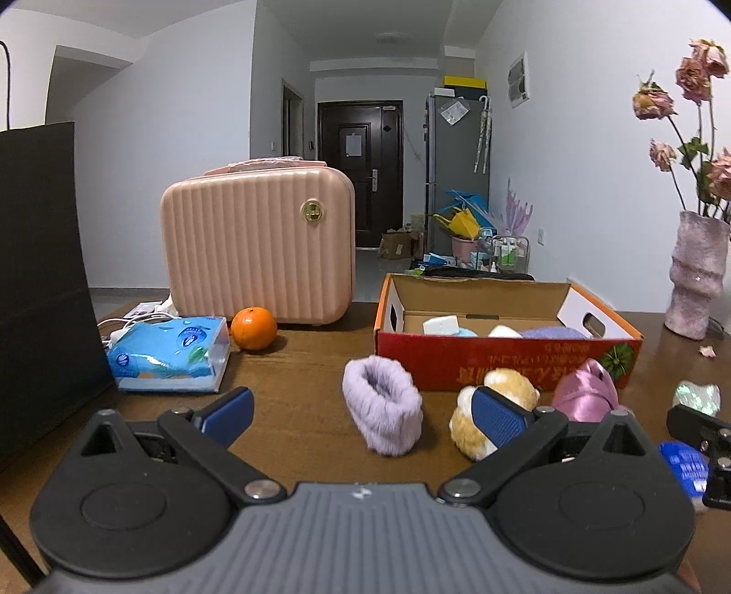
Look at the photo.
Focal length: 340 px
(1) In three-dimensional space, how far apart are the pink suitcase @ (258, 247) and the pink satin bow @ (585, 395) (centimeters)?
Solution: About 43.7 centimetres.
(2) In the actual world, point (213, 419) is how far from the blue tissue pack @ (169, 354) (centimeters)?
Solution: ~28.2 centimetres
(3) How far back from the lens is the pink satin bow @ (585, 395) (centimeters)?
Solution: The pink satin bow @ (585, 395) sits about 22.4 centimetres away.
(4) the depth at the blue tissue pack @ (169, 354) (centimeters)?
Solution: I'd say 33.3 centimetres.
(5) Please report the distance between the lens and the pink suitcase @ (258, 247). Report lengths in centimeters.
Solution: Approximately 47.0 centimetres.
